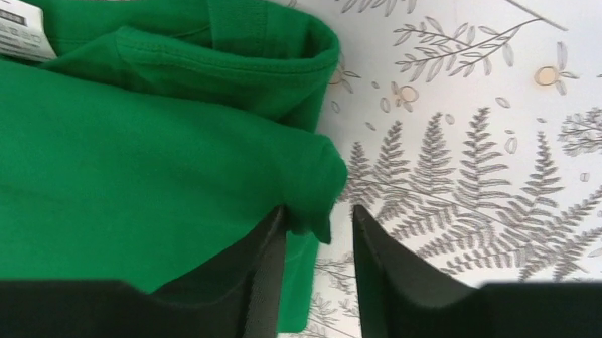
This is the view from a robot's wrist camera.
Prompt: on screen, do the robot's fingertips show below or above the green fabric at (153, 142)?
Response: below

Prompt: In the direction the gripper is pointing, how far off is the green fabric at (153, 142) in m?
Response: 0.012 meters

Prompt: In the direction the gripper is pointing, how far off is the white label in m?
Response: 0.059 meters

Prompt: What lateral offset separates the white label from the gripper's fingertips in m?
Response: 0.121 meters left

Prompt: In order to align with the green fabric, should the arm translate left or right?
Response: left

